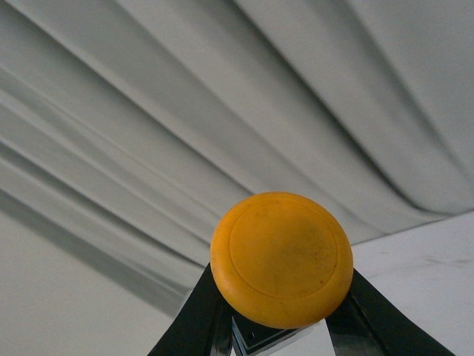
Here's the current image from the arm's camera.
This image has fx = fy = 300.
Q1. To pick up the yellow button, how wide is it across? Report lengths in cm. Roughly is fine. Spell it out.
A1. three centimetres

Q2. distance from camera to the yellow button? Report lengths in cm. Roughly is fine. Spell it out.
A2. seven centimetres

